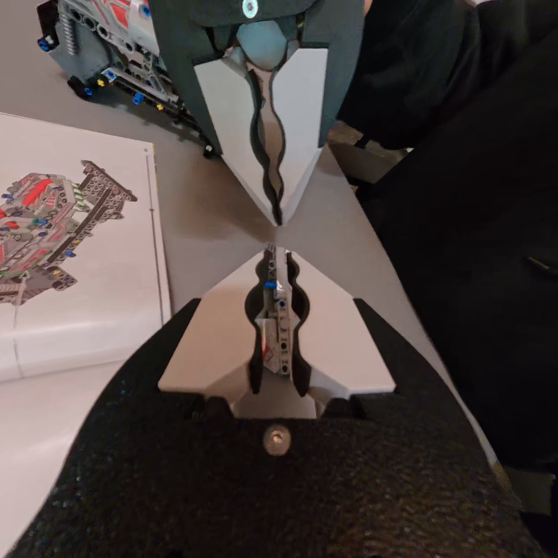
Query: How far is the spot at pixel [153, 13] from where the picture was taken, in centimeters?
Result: Approx. 10.0 centimeters.
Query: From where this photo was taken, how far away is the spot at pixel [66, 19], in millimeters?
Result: Approx. 164 millimeters.
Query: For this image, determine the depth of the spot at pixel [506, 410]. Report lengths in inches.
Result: Approx. 8.7 inches.
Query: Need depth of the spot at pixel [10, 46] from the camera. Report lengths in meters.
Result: Approx. 0.197 meters.
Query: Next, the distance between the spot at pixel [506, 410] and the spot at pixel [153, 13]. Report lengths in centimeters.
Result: Approx. 37.7 centimeters.
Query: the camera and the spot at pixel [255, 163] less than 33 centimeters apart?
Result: Yes.
